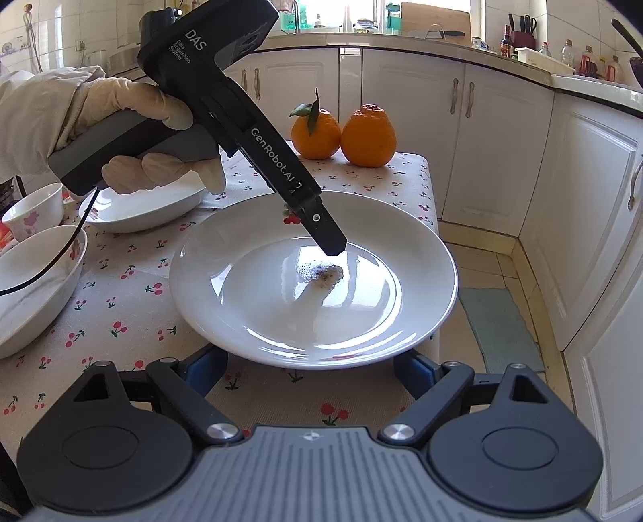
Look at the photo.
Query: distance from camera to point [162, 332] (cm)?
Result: Looks like 17.5 centimeters.
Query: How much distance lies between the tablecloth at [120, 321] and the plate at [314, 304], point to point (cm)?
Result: That's roughly 13.9 centimeters.
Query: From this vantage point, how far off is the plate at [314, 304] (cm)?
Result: I'd say 16.7 centimeters.
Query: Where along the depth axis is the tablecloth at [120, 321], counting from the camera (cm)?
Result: Its depth is about 18.0 centimeters.
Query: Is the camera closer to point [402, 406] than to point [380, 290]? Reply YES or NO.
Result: YES.
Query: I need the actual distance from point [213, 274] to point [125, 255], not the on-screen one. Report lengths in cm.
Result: Approximately 13.5 centimeters.
